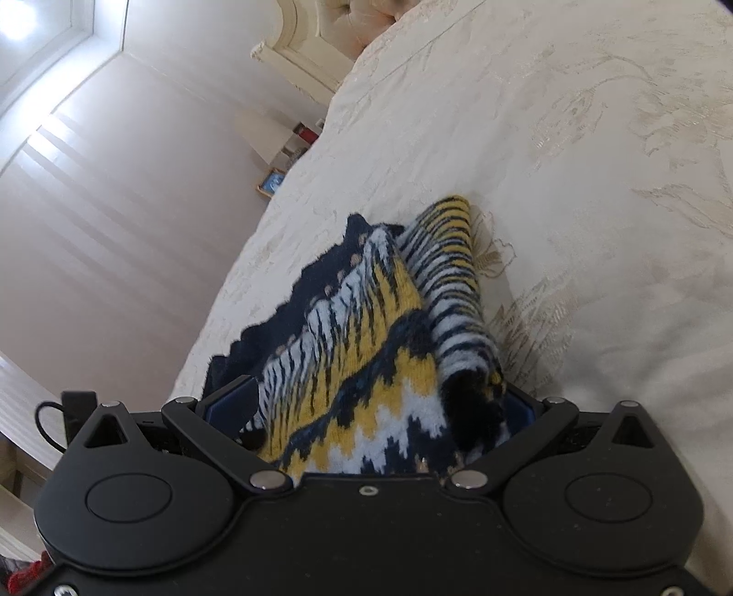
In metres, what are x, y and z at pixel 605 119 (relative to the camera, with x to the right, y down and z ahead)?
(0.120, -0.093, 0.125)

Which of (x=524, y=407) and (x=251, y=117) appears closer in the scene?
(x=524, y=407)

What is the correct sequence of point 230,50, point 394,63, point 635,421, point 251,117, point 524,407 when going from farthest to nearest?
point 251,117 > point 230,50 > point 394,63 > point 524,407 > point 635,421

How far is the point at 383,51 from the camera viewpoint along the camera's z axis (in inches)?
25.19

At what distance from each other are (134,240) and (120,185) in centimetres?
28.3

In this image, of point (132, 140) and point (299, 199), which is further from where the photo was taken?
point (132, 140)

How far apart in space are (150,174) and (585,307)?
1706mm

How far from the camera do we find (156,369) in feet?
4.026

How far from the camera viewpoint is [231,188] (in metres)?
1.473

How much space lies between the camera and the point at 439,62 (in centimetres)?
44.0

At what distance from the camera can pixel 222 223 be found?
4.745 feet

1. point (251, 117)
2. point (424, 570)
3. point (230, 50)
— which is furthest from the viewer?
point (251, 117)

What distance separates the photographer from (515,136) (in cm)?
18.3

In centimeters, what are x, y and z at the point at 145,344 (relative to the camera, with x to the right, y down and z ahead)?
(-96.5, 18.2, 121.1)

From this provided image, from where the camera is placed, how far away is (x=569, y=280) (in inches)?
4.40

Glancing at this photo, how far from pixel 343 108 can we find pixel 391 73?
0.202 m

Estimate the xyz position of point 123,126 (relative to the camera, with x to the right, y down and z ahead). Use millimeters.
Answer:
(-1217, -859, 1162)

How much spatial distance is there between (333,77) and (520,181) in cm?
124.9

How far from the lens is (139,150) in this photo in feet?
4.002

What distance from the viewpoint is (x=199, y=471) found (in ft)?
0.179

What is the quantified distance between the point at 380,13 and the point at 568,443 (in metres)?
1.168

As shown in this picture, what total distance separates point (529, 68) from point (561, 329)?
23.5 cm

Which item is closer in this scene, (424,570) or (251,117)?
(424,570)
